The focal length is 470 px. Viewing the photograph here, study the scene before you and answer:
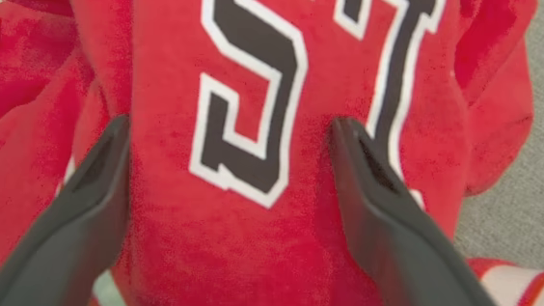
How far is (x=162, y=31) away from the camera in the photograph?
0.10 metres

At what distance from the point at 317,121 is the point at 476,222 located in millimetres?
122

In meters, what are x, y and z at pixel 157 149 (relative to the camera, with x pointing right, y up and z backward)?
(-0.024, 0.001, -0.099)

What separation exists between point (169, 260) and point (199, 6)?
5.5cm

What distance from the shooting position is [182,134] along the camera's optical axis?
0.10 meters

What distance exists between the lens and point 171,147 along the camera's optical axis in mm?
99

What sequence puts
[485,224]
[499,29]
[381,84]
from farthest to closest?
[485,224]
[499,29]
[381,84]

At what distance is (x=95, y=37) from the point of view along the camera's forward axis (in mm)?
108

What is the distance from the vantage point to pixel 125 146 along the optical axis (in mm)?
92

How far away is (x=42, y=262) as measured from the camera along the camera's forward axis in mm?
67

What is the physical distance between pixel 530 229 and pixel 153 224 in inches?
6.53

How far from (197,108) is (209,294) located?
3.9 cm

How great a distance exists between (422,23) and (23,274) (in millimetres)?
93

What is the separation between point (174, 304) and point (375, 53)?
0.07 meters

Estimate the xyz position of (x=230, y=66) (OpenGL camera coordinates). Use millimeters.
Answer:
(-9, 19, -100)

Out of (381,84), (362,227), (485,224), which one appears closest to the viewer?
(362,227)

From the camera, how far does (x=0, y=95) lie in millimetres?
155

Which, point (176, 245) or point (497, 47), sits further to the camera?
point (497, 47)

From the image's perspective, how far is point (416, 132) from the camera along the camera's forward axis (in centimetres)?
11.0

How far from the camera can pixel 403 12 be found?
10.6 centimetres

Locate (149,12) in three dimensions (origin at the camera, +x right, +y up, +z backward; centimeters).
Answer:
(-2.7, 3.1, -10.0)

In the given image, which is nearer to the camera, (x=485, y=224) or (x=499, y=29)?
(x=499, y=29)

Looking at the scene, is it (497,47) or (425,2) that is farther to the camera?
(497,47)
